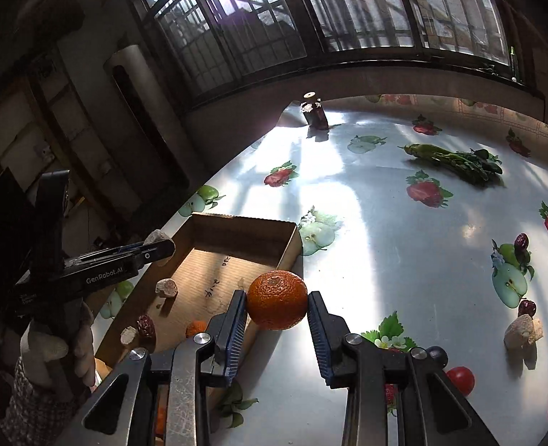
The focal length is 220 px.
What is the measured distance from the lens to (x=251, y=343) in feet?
0.640

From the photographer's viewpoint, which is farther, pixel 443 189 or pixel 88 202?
pixel 88 202

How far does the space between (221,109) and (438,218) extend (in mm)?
1699

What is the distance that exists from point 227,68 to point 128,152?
3.554 ft

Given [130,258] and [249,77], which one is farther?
[249,77]

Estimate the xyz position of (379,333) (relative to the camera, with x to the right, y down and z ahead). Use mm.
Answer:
(97, 99, 166)

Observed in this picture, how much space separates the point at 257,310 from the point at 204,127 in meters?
1.962

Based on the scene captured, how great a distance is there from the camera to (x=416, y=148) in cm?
31.0

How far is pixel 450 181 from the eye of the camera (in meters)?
0.260

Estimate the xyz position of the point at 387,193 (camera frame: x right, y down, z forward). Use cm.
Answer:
(16.5, -4.5, 29.0)

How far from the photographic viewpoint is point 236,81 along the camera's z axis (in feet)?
4.676

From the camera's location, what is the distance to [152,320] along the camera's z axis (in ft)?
0.859

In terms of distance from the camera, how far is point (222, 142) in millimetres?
1782

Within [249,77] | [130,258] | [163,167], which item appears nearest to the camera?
[130,258]

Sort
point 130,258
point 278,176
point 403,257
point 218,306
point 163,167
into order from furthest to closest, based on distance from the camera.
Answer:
1. point 163,167
2. point 278,176
3. point 218,306
4. point 403,257
5. point 130,258

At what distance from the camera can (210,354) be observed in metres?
0.071

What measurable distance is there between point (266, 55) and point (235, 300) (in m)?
1.731

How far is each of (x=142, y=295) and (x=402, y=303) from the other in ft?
1.139

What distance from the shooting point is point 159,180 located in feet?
5.924

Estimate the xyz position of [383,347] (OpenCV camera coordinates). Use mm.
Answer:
(98, 108, 155)

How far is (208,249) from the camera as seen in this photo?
1.083ft

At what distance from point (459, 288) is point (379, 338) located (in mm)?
102
